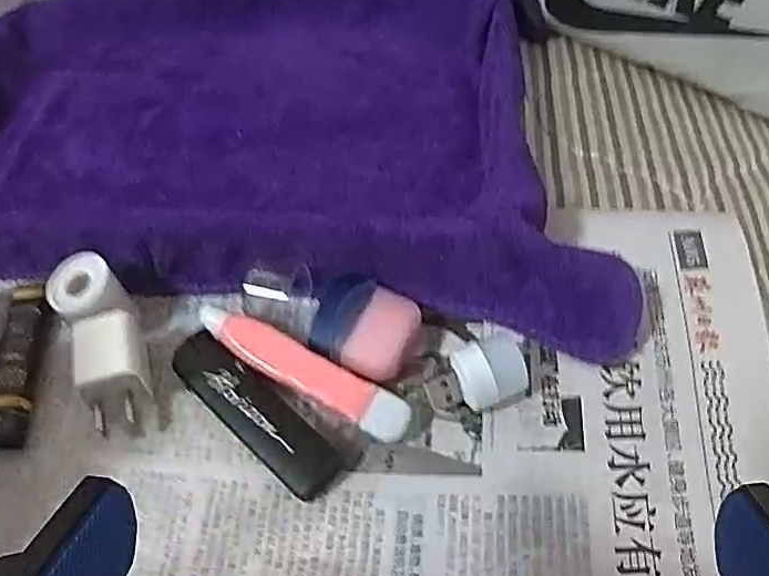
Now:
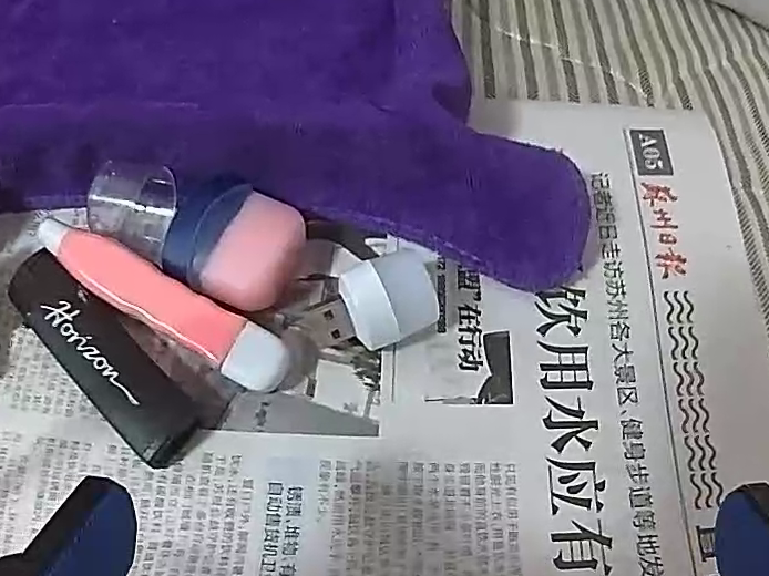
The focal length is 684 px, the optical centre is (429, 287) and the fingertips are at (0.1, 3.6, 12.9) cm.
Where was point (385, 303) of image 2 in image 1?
[488, 375]
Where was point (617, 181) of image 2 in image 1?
[663, 275]
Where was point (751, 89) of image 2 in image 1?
out of view
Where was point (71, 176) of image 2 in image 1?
[220, 268]
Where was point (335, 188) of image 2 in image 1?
[440, 284]
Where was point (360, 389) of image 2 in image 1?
[467, 440]
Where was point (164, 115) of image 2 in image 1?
[294, 223]
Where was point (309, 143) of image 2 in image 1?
[416, 247]
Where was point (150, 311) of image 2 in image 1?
[299, 380]
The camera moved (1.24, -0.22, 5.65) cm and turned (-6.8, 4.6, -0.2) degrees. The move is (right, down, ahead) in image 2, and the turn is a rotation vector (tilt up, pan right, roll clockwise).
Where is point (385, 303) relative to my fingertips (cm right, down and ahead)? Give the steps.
In image 1: (488, 375)
Lens distortion: small
Without the rotation = (488, 375) rotated by (6.8, -4.6, 0.2) degrees = (432, 293)
Shift in x = 432 - 385 = 47 px
Pixels from centre = 432 - 429 = 3 px
Depth = (focal length · move right - pixels from centre · move ahead) / shift = (684 · 1.24 - 3 · 5.65) / 47 = (848.16 - 16.95) / 47 = 831.21 / 47 = 17.7 cm
Right of the camera = (x - centre x) · depth / focal length = (385 - 429) · 17.7 / 684 = -1.1 cm
Down from the camera = (y - centre y) · depth / focal length = (303 - 287) · 17.7 / 684 = 0.4 cm
From the fingertips = (right, down, depth) - fingertips = (-1.1, 0.4, 17.7) - (0.1, 3.6, 12.9) = (-1.2, -3.2, 4.8) cm
Between the fingers? no
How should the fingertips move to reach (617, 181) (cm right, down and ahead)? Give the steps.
In image 1: (663, 275)
Lens distortion: too large to triangulate
Depth ≈ 21.8 cm
Right of the camera ≈ 6.2 cm
Down from the camera ≈ -3.5 cm
From the fingertips = (right, down, depth) - fingertips = (6.2, -3.5, 21.8) - (0.1, 3.6, 12.9) = (6.1, -7.1, 8.9) cm
Between the fingers? no
